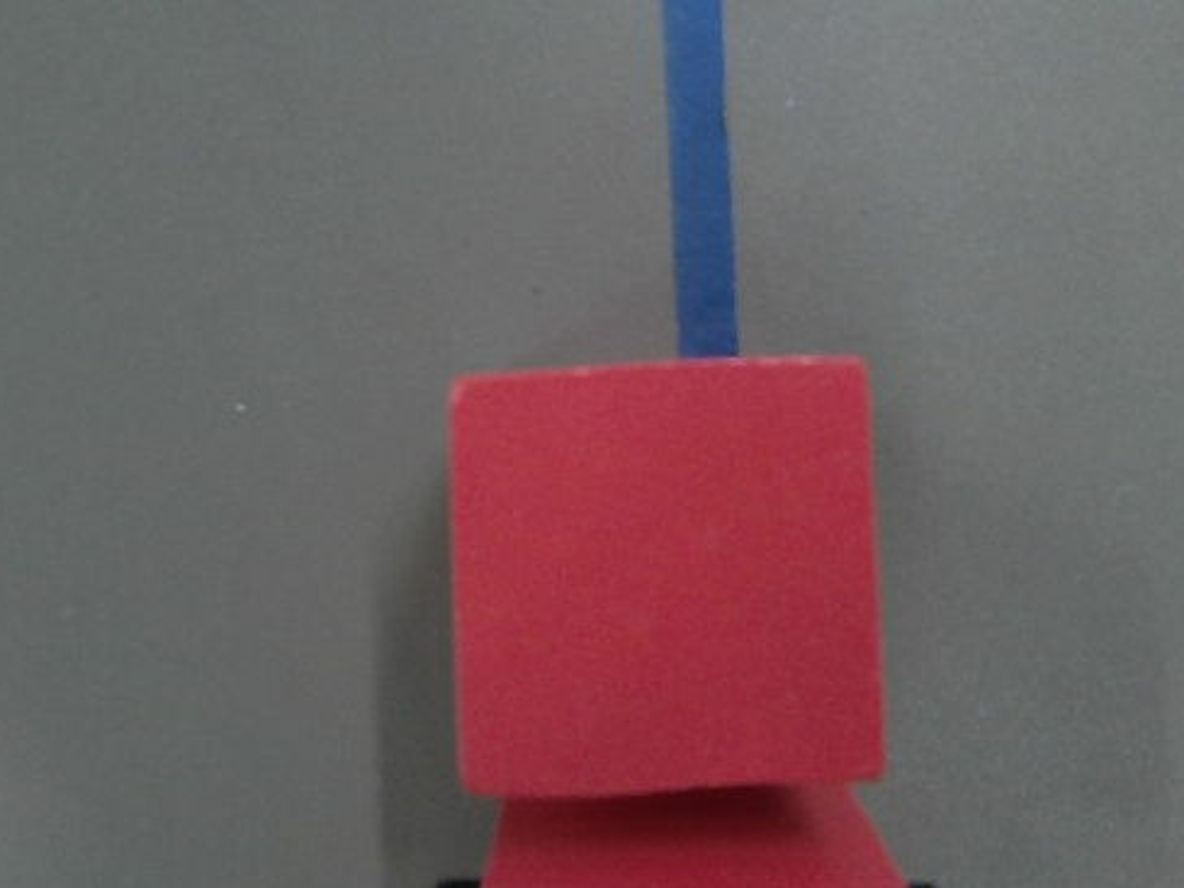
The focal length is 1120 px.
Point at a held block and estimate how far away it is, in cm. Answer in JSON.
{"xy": [686, 860], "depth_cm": 13.8}
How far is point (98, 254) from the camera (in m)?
0.185
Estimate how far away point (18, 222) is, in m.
0.185
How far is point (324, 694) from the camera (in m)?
0.180
